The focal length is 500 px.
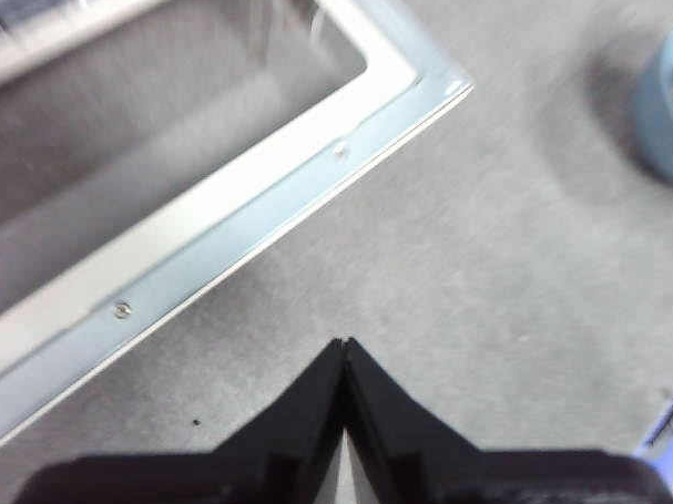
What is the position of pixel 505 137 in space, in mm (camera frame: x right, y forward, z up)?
(109, 325, 74)

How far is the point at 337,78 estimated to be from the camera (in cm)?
30.9

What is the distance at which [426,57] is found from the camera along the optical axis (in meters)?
0.268

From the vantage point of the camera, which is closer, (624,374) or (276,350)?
(276,350)

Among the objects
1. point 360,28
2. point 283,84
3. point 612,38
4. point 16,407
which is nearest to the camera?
point 16,407

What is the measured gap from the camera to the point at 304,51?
12.13 inches

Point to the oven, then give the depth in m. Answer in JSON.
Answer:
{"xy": [257, 196], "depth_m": 0.230}

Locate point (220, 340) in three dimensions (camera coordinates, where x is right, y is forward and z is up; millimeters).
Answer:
(-58, 253, -45)

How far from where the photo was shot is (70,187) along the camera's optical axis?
257mm

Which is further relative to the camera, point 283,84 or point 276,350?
point 283,84

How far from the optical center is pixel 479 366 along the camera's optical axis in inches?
11.04

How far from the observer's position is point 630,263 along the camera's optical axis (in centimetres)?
32.2

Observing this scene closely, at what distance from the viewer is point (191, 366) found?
0.247m

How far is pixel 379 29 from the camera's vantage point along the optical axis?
0.269 m

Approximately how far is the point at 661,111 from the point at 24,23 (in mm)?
353

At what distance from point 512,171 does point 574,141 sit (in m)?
0.056

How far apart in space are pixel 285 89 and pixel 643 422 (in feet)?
0.945

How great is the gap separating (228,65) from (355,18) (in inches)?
3.08

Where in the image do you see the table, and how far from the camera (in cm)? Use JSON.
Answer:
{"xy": [480, 274], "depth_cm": 29.6}
